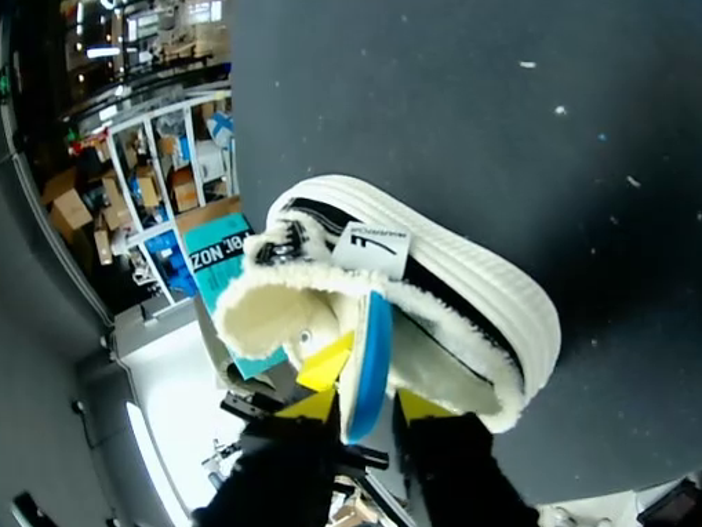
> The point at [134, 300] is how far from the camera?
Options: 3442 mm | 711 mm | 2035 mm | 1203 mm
3442 mm
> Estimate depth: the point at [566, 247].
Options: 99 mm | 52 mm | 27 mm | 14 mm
99 mm
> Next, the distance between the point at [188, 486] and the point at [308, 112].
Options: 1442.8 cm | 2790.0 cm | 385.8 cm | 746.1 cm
385.8 cm
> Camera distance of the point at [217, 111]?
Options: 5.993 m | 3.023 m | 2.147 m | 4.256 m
2.147 m
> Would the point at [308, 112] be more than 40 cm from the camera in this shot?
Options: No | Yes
No
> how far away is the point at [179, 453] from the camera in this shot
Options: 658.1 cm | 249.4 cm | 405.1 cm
249.4 cm
